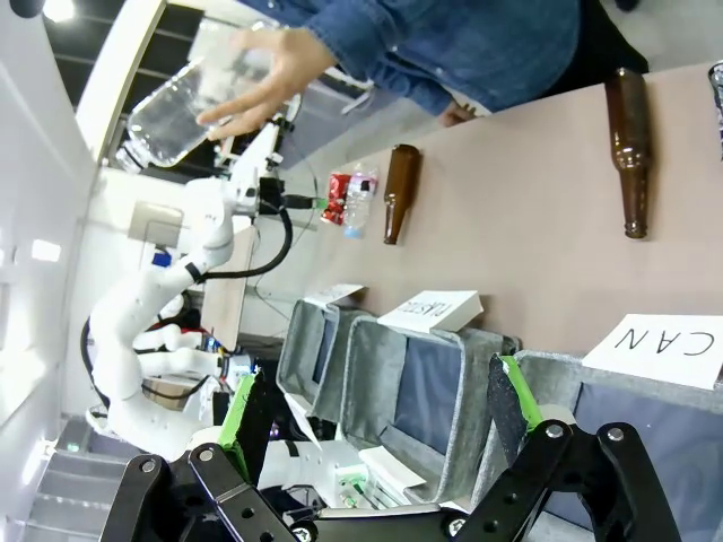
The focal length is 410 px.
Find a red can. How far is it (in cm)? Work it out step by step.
Position in the image: (332, 215)
Endpoints: (331, 223), (340, 174)
Apparent size = √((340 - 331)² + (223 - 174)²) = 50 px
Real size ≈ 12.7 cm
Distance from the camera = focal length × real size / apparent size = 410 × 12.7 / 50 = 104.1 cm
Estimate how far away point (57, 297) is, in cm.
385.4
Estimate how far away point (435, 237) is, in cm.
69.4
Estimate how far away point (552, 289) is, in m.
0.47
